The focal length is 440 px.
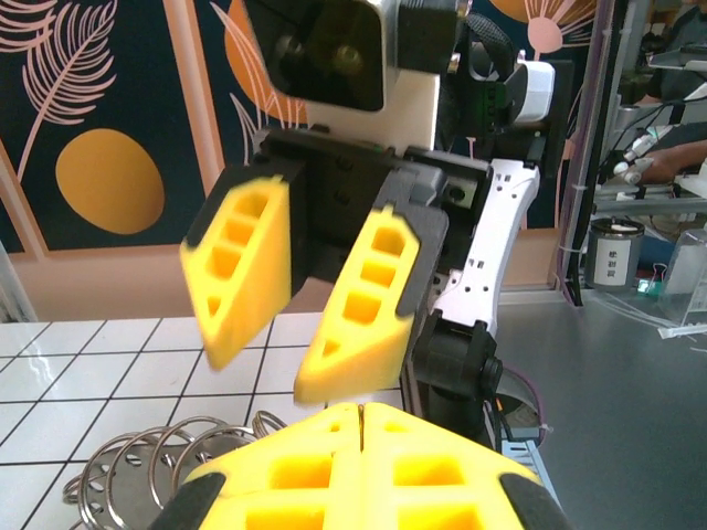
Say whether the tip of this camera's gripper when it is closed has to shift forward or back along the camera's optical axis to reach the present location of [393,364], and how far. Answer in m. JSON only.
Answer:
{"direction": "forward", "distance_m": 0.042}

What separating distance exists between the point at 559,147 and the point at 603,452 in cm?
34.0

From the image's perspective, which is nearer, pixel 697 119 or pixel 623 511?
pixel 623 511

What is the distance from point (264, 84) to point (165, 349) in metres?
0.435

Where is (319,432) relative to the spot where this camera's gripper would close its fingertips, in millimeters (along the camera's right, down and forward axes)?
(-7, -5, -16)

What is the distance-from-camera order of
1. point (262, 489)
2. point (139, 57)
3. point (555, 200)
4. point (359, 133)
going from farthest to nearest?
point (555, 200)
point (139, 57)
point (359, 133)
point (262, 489)

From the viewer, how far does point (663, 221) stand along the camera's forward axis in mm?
1075

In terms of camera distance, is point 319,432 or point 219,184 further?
point 219,184

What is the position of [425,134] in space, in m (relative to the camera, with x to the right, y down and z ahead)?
(0.028, -0.050, 0.162)

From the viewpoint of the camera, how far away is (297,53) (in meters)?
0.135

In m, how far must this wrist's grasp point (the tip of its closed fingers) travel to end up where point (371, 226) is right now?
0.067

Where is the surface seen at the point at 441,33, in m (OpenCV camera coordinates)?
(0.025, -0.064, 0.119)

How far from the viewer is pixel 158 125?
26.78 inches

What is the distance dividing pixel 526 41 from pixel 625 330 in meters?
0.456

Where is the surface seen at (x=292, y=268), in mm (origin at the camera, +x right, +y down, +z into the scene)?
(-24, 1, 176)

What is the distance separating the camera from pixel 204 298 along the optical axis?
130mm

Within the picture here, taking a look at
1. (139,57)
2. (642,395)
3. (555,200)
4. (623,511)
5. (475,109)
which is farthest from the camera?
(555,200)

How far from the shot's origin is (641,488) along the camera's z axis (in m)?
0.439

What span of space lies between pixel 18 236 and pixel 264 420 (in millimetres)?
596

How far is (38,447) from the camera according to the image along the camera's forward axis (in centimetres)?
52.4

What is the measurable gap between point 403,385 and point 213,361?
1.568ft

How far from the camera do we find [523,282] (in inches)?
31.13

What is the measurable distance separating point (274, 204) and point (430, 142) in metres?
0.065

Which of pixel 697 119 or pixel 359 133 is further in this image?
pixel 697 119

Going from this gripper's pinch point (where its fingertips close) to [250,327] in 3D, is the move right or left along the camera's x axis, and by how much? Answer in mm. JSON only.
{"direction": "left", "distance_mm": 36}

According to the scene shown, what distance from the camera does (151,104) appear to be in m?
0.665

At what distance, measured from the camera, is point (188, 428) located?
540 mm
